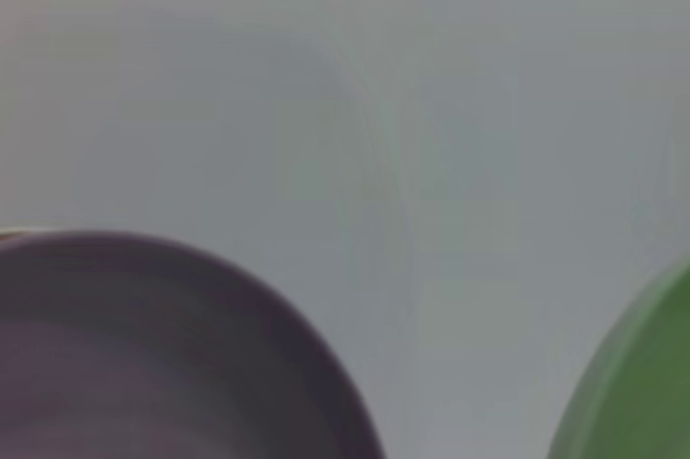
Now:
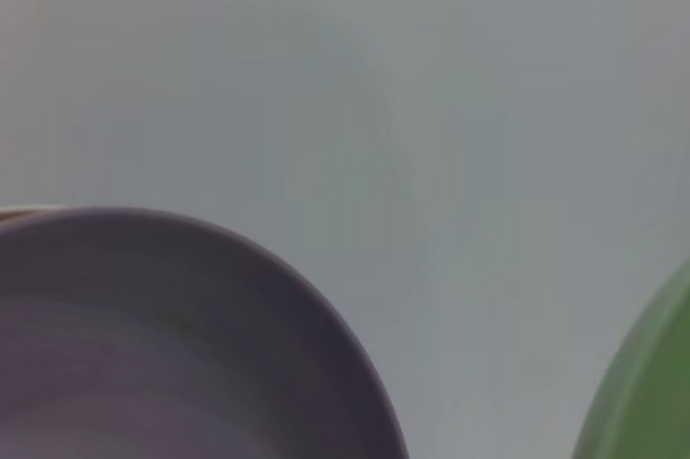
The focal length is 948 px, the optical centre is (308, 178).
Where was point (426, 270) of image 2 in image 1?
[409, 292]
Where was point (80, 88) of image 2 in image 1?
[64, 110]
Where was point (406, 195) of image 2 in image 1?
[389, 218]
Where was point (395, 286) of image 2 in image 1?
[378, 308]
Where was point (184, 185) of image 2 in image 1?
[168, 207]
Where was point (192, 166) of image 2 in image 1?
[176, 188]
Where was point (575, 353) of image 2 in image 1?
[557, 375]
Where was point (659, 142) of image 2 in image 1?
[639, 165]
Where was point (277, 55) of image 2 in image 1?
[260, 78]
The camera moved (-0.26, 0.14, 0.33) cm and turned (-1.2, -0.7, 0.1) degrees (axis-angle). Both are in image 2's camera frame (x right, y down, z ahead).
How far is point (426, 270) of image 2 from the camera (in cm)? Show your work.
Match in image 1: (409, 292)
Lens distortion: small
Corrected for the turn = (409, 292) rotated by (1.2, 0.7, -0.1) degrees = (421, 272)
Parallax in x = 421 - 426 = -5 px, too small to triangulate
Depth by eye ≈ 48.7 cm
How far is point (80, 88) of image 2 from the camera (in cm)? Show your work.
Match in image 1: (64, 110)
Lens distortion: small
Corrected for the turn = (64, 110) rotated by (1.2, 0.7, -0.1) degrees = (76, 91)
Parallax in x = 76 - 80 = -4 px, too small to triangulate
Depth by eye ≈ 43.4 cm
